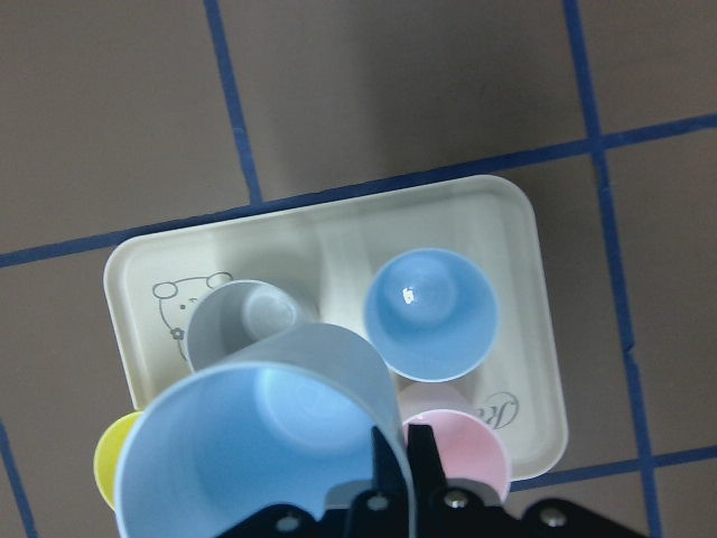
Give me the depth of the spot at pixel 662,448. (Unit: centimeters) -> Its depth is about 38.2cm.
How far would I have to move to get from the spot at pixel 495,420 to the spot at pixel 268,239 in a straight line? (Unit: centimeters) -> It's about 21.0cm.
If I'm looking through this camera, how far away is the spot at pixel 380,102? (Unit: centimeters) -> 35.7cm, roughly.
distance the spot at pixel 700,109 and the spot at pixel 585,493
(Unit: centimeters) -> They're about 28.6cm apart.
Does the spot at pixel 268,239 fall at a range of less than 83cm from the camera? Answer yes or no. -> Yes
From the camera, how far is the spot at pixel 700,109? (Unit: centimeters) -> 35.1cm, roughly.
